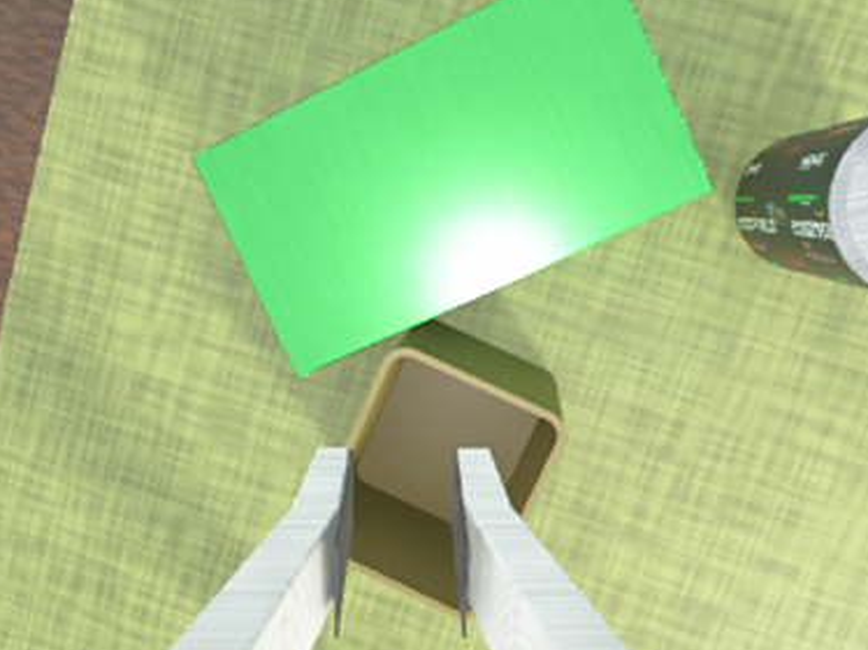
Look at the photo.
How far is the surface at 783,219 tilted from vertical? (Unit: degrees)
0 deg
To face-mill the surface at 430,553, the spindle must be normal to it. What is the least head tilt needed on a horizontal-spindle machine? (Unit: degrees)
0 deg
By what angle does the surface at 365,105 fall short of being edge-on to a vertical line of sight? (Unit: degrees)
90 deg
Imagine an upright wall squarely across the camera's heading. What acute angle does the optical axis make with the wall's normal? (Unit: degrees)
78 deg
